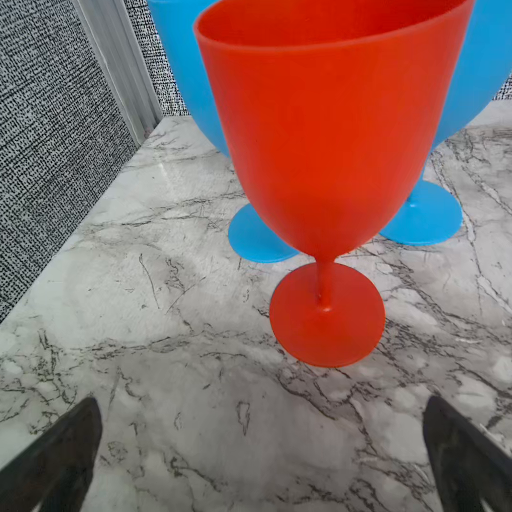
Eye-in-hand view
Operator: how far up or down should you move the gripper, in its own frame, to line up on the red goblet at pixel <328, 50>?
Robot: 89 millimetres up
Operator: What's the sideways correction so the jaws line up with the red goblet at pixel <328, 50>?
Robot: 17 millimetres right
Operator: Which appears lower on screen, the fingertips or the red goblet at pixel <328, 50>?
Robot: the fingertips
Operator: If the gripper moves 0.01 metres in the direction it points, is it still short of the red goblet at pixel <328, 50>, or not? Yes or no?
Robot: yes
